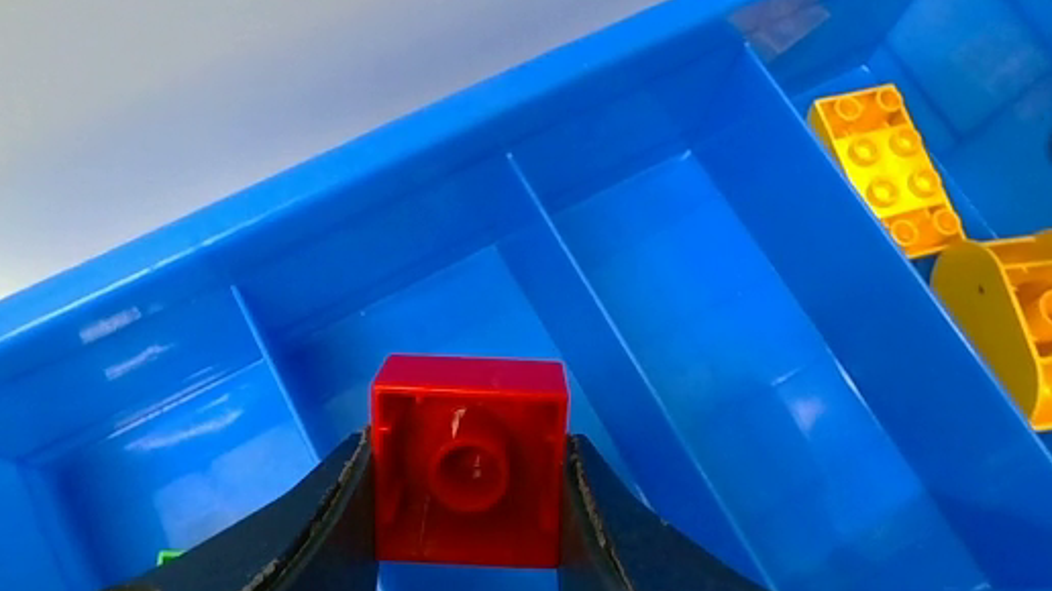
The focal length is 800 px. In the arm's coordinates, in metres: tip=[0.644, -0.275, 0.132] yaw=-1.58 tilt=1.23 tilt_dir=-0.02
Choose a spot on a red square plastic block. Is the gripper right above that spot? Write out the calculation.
Red square plastic block: at (467, 428)
Spot straight below the gripper: (471, 448)
Offset right in the image ≈ -0.001 m
Offset up in the image ≈ -0.003 m
Image right, in the arm's axes = (cos(yaw), sin(yaw)) = (cos(-1.58), sin(-1.58)) = (-0.009, -1.000)
Image up, in the arm's axes = (-sin(yaw), cos(yaw)) = (1.000, -0.009)
Move = offset right × image right + offset up × image up = -0.001 × (-0.009, -1.000) + (-0.003) × (1.000, -0.009) = (-0.003, 0.001) m
New position = tip + move = (0.644, -0.275) + (-0.003, 0.001) = (0.641, -0.274) m
Distance to move = √((-0.003)² + 0.001²) = 0.003 m
Lined up (within 0.02 m)? 0.003 < 0.02, so yes
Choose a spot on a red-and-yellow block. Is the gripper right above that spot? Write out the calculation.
Red-and-yellow block: at (865, 129)
Spot straight below the gripper: (471, 448)
Offset right in the image ≈ 0.133 m
Offset up in the image ≈ 0.135 m
Image right, in the arm's axes = (cos(yaw), sin(yaw)) = (cos(-1.58), sin(-1.58)) = (-0.009, -1.000)
Image up, in the arm's axes = (-sin(yaw), cos(yaw)) = (1.000, -0.009)
Move = offset right × image right + offset up × image up = 0.133 × (-0.009, -1.000) + 0.135 × (1.000, -0.009) = (0.134, -0.134) m
New position = tip + move = (0.644, -0.275) + (0.134, -0.134) = (0.778, -0.409) m
Distance to move = √(0.134² + (-0.134)²) = 0.190 m
Lined up (within 0.02 m)? 0.190 ≥ 0.02, so no
